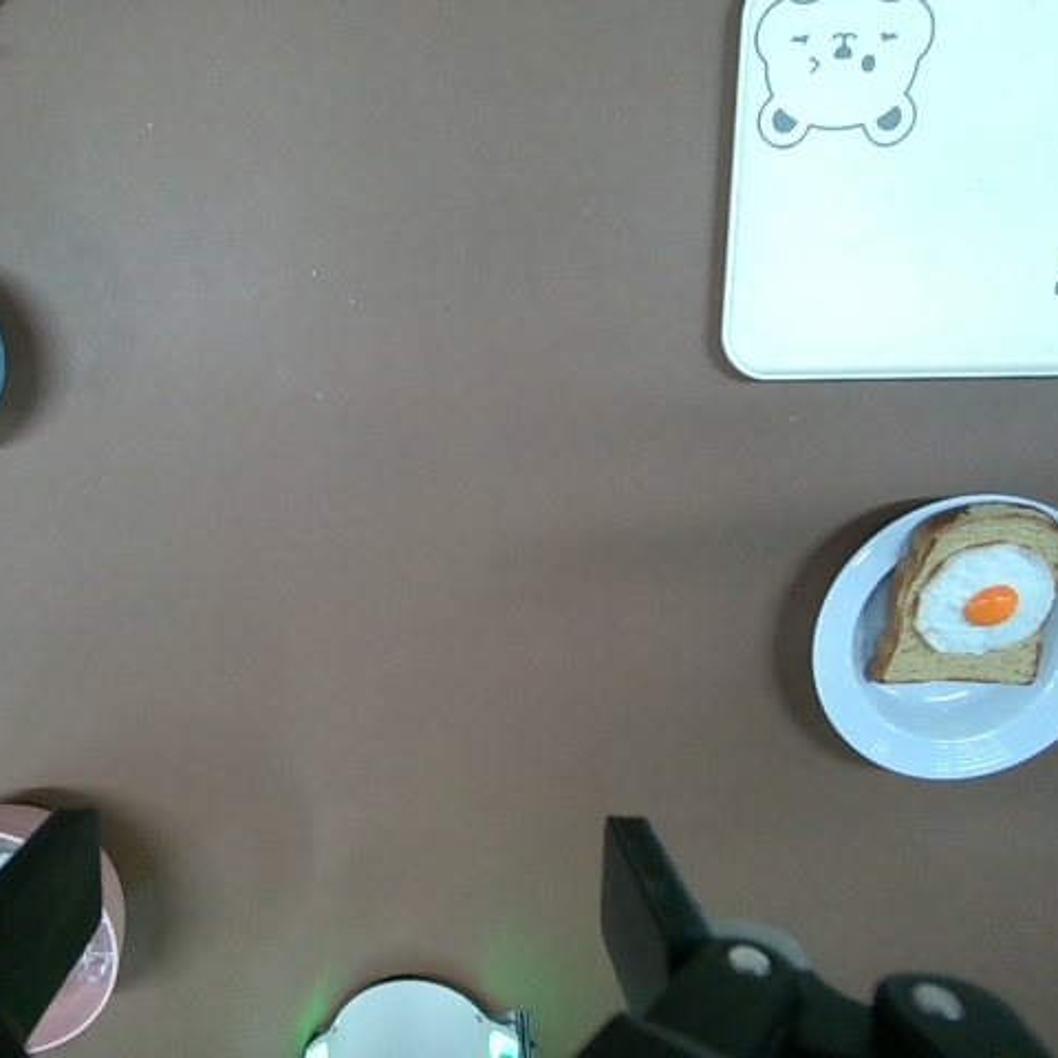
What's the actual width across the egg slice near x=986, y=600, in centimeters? 9.0 cm
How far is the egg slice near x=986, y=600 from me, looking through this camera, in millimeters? 595 mm
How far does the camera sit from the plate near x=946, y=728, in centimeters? 64.6 cm
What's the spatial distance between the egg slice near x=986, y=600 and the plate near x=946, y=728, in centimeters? 11.4 cm
